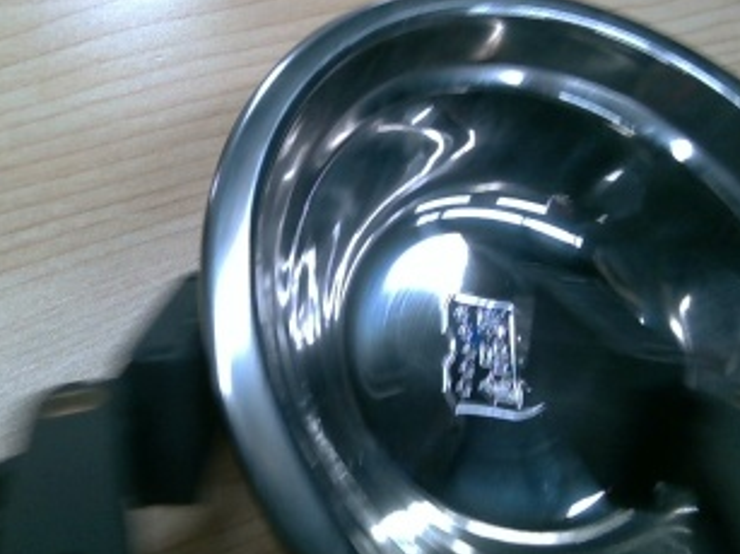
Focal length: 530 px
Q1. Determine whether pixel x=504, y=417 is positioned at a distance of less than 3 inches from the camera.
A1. Nope

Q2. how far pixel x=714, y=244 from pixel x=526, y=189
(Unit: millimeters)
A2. ~36 millimeters

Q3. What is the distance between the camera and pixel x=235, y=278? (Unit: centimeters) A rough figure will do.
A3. ~6 centimeters

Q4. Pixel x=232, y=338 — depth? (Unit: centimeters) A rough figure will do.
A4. ~6 centimeters

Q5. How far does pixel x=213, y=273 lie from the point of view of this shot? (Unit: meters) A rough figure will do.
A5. ~0.06 meters

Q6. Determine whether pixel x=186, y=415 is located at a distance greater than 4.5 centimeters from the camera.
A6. Yep

